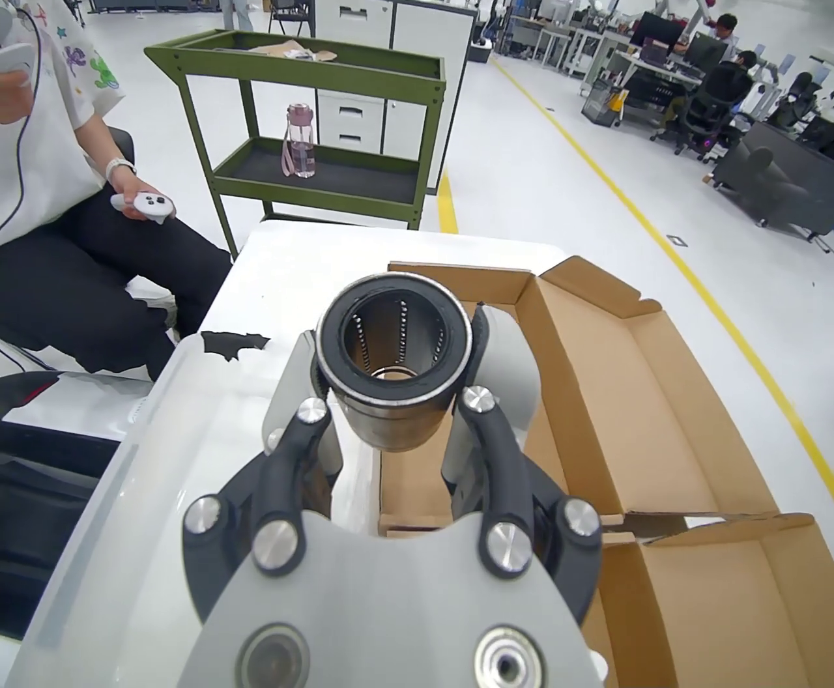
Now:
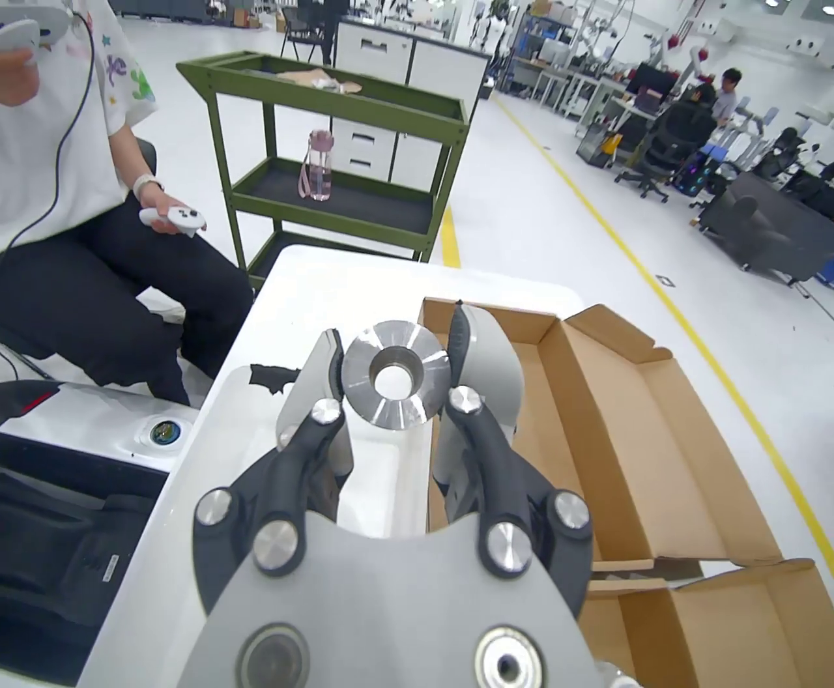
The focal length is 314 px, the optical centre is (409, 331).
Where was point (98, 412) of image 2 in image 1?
[94, 398]
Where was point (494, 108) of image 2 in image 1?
[493, 71]
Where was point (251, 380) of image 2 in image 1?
[205, 349]
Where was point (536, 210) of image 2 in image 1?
[538, 175]
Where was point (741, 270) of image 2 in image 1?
[757, 226]
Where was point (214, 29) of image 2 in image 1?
[200, 15]
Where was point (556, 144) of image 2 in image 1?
[559, 104]
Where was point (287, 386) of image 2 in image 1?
[241, 352]
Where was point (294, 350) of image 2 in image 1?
[262, 322]
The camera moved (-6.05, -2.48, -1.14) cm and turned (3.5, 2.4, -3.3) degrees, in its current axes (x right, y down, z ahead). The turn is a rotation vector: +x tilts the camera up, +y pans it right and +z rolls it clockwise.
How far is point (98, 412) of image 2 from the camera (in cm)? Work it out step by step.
In image 1: (94, 398)
Lens distortion: too large to triangulate
Depth by eye: about 55.5 cm
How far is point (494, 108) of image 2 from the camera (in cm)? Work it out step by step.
In image 1: (493, 71)
Lens distortion: too large to triangulate
Depth by eye: about 465.3 cm
